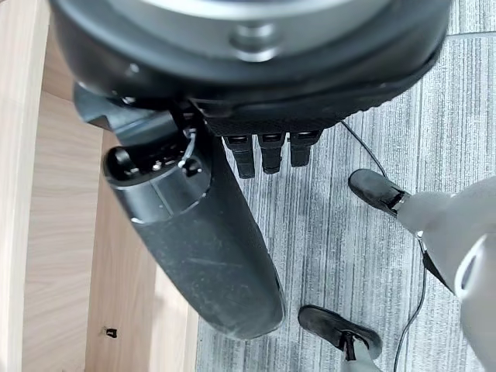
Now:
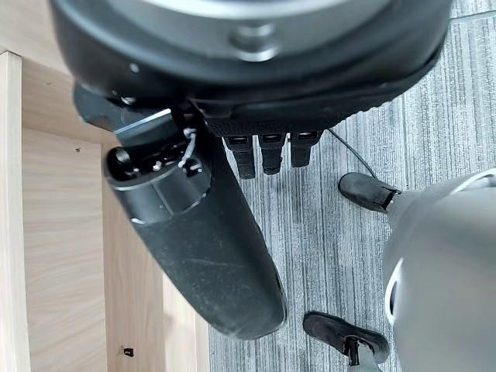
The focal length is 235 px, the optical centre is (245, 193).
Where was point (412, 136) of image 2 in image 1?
[426, 141]
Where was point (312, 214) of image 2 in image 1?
[319, 208]
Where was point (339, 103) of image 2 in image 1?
on the gripper
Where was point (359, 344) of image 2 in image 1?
[355, 339]
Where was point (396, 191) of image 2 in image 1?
[404, 193]
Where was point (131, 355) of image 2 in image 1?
[114, 336]
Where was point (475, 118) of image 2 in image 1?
[487, 130]
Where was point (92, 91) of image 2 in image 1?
on the gripper
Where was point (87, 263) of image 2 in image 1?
[78, 235]
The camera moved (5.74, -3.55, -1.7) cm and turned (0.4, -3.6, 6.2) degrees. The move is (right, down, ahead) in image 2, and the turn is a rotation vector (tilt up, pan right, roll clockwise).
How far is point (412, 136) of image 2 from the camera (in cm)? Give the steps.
Same point in image 1: (426, 141)
Lens distortion: small
Corrected for the turn = (426, 141) rotated by (-0.4, 3.6, -6.2) degrees = (443, 119)
Shift in x = 443 - 412 = 31 px
Pixels from centre = 443 - 245 = 198 px
Depth = (focal length * move right - pixels from centre * move ahead) / shift = (235 * 5.74 - 198 * (-1.7)) / 31 = (1348.9 - (-336.6)) / 31 = 1685.5 / 31 = 54.4 cm
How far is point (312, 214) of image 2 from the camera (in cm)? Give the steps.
Same point in image 1: (319, 208)
Lens distortion: small
Corrected for the turn = (319, 208) rotated by (-0.4, 3.6, -6.2) degrees = (337, 201)
Shift in x = 337 - 312 = 25 px
Pixels from centre = 337 - 245 = 92 px
Depth = (focal length * move right - pixels from centre * move ahead) / shift = (235 * 5.74 - 92 * (-1.7)) / 25 = (1348.9 - (-156.4)) / 25 = 1505.3 / 25 = 60.2 cm
